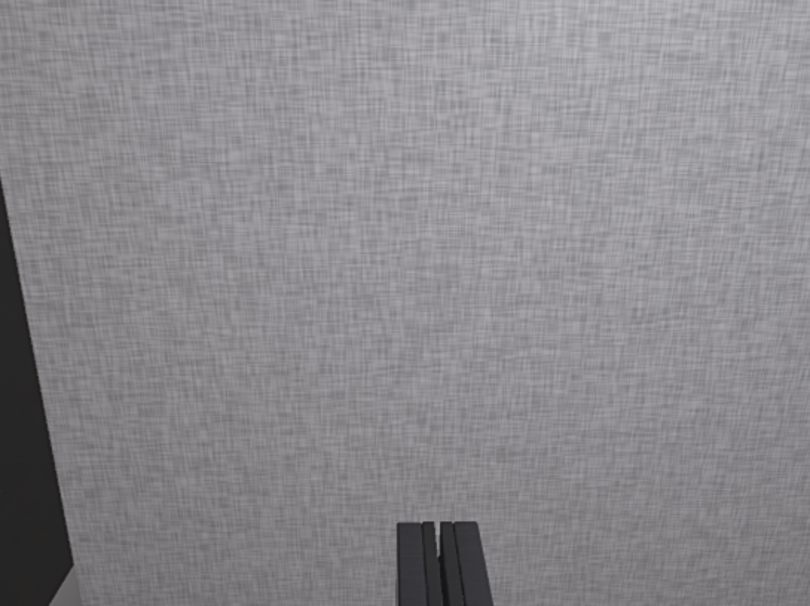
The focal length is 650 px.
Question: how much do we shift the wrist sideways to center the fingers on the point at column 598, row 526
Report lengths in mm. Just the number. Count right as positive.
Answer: 144

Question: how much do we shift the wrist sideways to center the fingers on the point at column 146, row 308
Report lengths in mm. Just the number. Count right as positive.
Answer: -162

